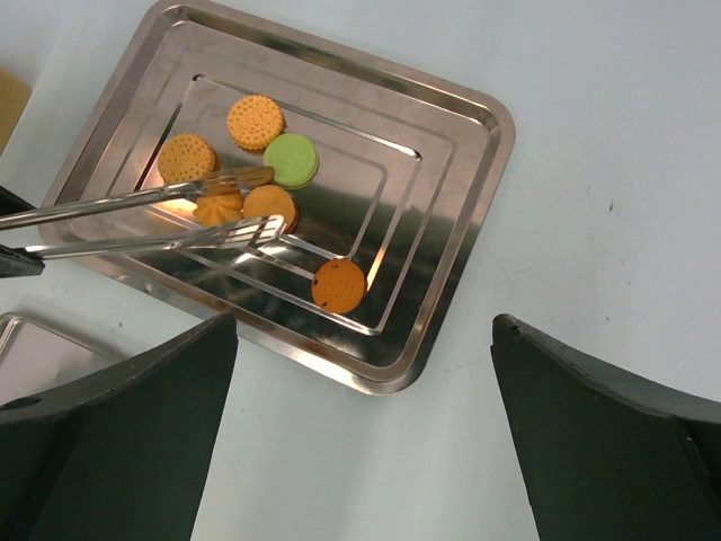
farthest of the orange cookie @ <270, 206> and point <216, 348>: The orange cookie @ <270, 206>.
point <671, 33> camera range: 37 centimetres.
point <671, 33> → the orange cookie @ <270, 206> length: 37 centimetres.
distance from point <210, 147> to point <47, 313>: 20 centimetres.
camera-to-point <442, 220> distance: 36 centimetres.
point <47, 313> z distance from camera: 37 centimetres.
